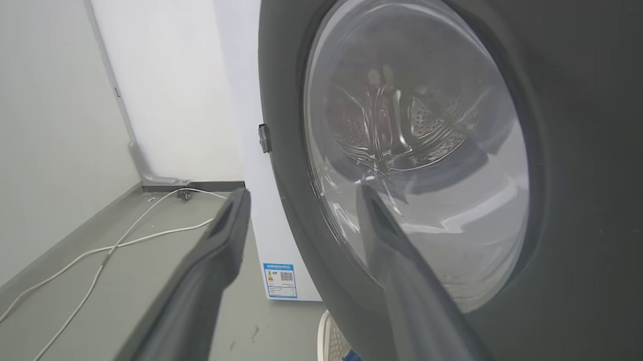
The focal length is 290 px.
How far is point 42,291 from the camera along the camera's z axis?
31.32 inches

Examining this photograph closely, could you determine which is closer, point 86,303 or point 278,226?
point 278,226

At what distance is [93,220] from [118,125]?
0.379 meters

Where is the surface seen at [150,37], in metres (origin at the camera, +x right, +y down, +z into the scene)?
(-0.608, -0.509, 0.977)

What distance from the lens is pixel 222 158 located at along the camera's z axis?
1.192m

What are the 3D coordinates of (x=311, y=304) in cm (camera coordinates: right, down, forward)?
(-2.6, 30.7, 71.1)

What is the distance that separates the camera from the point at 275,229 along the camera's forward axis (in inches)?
23.29

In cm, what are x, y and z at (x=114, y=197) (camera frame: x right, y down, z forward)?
(-81.5, 6.9, 109.2)

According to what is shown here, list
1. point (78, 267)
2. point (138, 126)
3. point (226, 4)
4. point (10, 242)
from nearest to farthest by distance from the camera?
point (226, 4) < point (10, 242) < point (78, 267) < point (138, 126)

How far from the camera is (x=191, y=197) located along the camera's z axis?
122.8 centimetres

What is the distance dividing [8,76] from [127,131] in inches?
18.05

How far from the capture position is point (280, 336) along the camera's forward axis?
0.641m

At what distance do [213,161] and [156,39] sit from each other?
0.494 metres

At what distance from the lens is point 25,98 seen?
75.2 centimetres

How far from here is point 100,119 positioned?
40.15 inches

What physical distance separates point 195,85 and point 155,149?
0.356 metres

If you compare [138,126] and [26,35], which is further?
[138,126]

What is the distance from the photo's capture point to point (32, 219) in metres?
0.784

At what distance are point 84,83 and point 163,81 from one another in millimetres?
250

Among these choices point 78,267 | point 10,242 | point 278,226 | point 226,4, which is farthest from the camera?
point 78,267

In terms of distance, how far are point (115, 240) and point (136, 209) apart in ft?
0.685

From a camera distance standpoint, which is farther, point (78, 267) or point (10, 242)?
point (78, 267)

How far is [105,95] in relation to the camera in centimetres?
103.1
